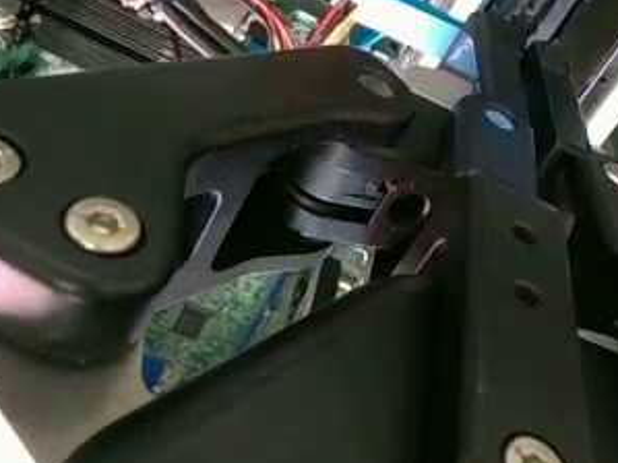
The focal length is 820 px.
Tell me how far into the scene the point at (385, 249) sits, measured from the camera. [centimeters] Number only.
11.2
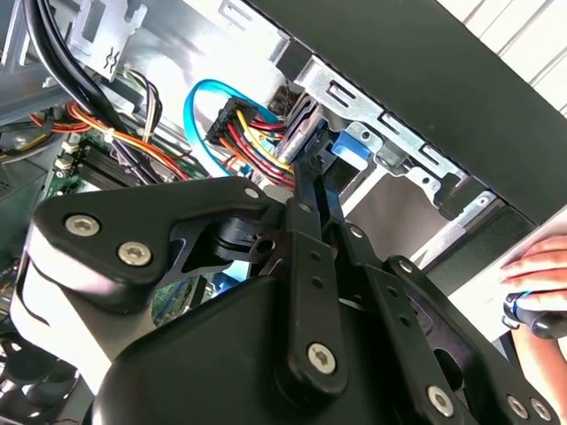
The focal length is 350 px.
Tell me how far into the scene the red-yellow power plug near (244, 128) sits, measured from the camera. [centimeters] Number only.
16.4
